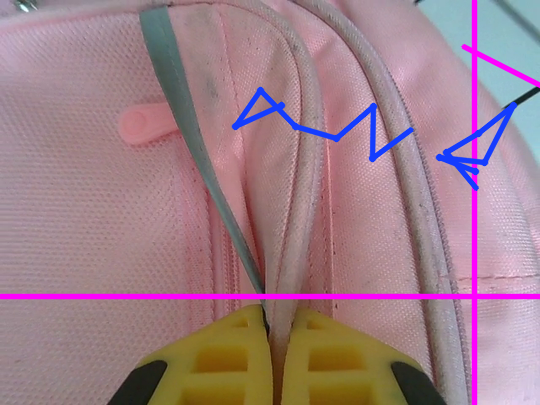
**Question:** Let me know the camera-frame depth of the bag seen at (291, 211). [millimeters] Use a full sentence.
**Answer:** The camera is separated from the bag seen at (291, 211) by 89 mm.

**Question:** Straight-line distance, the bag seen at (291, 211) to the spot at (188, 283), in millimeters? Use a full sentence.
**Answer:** The estimated distance from the spot at (188, 283) to the bag seen at (291, 211) is 48 mm.

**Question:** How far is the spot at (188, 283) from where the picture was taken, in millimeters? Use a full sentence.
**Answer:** The camera depth at the spot at (188, 283) is 113 mm.

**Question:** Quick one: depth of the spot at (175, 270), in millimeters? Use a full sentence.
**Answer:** The z-distance from the camera to the spot at (175, 270) is 114 mm.

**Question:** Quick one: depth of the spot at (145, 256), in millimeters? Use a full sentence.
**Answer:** Relative to the camera, the spot at (145, 256) sits at a depth of 115 mm.

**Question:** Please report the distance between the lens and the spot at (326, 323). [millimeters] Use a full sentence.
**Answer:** From where the picture was taken, the spot at (326, 323) is about 80 mm away.

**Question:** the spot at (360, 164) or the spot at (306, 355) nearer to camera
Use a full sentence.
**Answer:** Checking the spot at (360, 164) against the spot at (306, 355), the one with less depth is the spot at (306, 355).

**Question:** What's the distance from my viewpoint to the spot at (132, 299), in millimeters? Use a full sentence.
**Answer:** From where the picture was taken, the spot at (132, 299) is about 113 mm away.

